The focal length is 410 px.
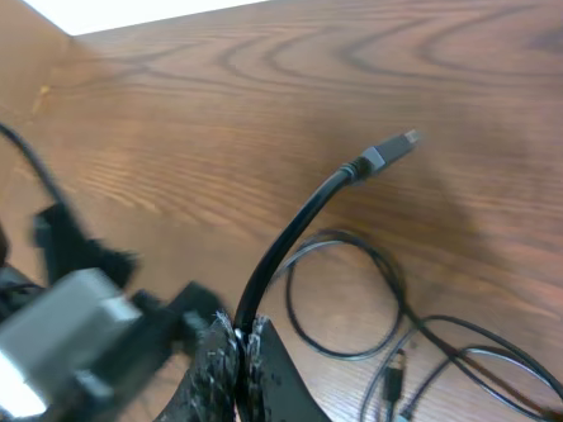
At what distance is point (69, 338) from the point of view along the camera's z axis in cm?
11.0

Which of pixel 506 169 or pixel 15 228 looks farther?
pixel 15 228

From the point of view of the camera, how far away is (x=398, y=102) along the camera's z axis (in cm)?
45.6

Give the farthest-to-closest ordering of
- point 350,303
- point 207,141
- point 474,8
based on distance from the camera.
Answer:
point 207,141 > point 474,8 > point 350,303

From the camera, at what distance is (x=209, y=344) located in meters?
0.077

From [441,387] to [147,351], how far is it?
275 millimetres

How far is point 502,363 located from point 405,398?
0.267 ft

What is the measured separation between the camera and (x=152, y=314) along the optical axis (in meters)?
0.184

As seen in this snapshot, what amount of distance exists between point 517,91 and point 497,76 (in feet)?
0.084

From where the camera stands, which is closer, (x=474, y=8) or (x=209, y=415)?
(x=209, y=415)

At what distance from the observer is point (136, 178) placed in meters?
0.622

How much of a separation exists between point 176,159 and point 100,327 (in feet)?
1.638

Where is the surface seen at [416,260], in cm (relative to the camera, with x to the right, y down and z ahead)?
(12.2, 4.5, 39.5)

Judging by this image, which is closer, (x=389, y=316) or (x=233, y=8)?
(x=389, y=316)

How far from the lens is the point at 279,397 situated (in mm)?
61

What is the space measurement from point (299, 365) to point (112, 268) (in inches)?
12.21

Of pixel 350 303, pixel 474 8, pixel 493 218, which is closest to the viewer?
pixel 493 218

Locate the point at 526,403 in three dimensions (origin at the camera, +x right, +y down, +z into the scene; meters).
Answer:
(0.180, 0.143, 0.327)

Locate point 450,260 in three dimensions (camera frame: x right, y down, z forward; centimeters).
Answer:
(14.8, 4.4, 38.2)

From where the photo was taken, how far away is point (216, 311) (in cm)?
19.6

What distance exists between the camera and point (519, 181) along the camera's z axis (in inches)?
14.89

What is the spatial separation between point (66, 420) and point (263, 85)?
18.86 inches

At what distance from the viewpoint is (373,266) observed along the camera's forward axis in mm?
411
